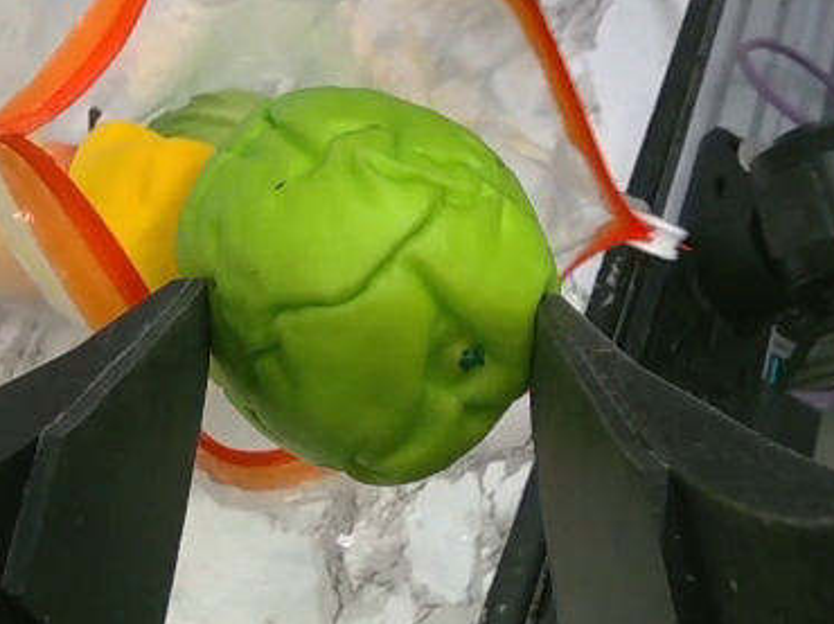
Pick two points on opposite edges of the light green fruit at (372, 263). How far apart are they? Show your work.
True size ~ 5.9 cm
Endpoints: (281, 445), (446, 117)
Apparent size = sqrt((446 - 281)**2 + (445 - 117)**2) = 367 px
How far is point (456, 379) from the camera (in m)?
0.138
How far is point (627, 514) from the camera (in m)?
0.080
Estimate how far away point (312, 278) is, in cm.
12.7
